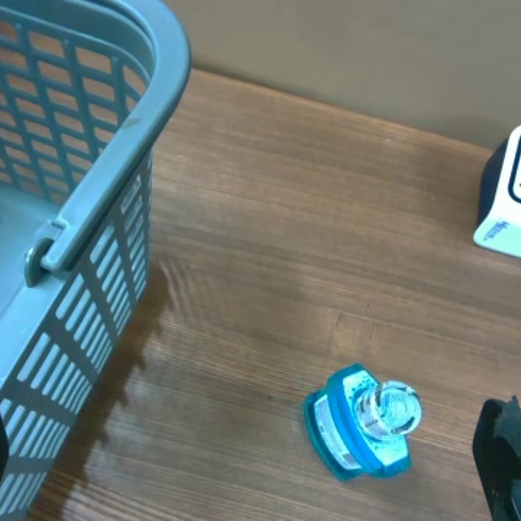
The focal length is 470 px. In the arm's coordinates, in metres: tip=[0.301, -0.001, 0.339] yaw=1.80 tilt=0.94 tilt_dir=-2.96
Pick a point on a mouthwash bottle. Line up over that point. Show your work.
Mouthwash bottle: pixel (362, 411)
Spot straight below the gripper: (212, 486)
Error right in the picture ≈ 0.091 m
Error up in the picture ≈ 0.039 m
Picture right, in the arm's axes = (cos(yaw), sin(yaw)) = (cos(1.80), sin(1.80)) = (-0.227, 0.974)
Picture up, in the arm's axes = (-sin(yaw), cos(yaw)) = (-0.974, -0.227)
Move = error right × picture right + error up × picture up = 0.091 × (-0.227, 0.974) + 0.039 × (-0.974, -0.227) = (-0.059, 0.080) m
New position = tip + move = (0.301, -0.001) + (-0.059, 0.080) = (0.242, 0.079) m
Distance to move = √((-0.059)² + 0.080²) = 0.099 m
Lined up already (within 0.02 m)? 0.099 ≥ 0.02, so no
